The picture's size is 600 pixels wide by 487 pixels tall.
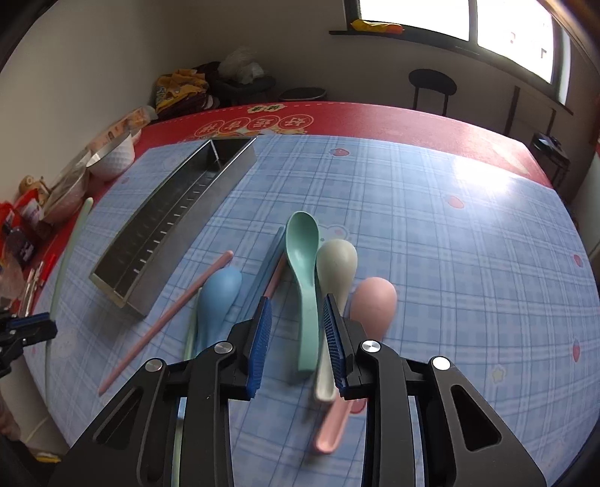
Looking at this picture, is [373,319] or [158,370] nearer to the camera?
[158,370]

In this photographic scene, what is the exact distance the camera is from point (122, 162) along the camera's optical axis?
1.369ft

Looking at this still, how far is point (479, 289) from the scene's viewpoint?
170 mm

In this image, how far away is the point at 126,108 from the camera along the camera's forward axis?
2.173 ft

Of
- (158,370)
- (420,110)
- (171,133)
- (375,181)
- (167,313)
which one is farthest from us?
(420,110)

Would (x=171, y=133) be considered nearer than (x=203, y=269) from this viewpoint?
No

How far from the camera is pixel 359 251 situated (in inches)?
8.52

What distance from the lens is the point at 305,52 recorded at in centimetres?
86.9

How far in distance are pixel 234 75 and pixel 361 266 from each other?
45.13 inches

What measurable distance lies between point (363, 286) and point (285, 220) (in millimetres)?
115

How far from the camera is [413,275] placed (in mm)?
192

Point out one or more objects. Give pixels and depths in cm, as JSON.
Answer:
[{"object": "pale green spoon", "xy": [303, 243], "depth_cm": 21.1}, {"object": "blue spoon", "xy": [217, 296], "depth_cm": 18.6}, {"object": "teal spoon", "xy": [304, 269], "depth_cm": 19.5}, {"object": "pink spoon", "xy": [371, 303], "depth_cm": 16.6}, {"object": "pink chopstick", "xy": [168, 318], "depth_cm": 19.6}]

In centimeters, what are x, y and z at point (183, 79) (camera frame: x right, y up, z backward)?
(-51.8, 78.1, -76.0)

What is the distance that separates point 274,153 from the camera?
0.346m

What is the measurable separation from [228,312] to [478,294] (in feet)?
0.771

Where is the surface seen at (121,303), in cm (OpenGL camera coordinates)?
(-16.0, -5.0, -16.5)

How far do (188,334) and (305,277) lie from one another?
0.116 m

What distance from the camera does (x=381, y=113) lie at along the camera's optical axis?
419 millimetres
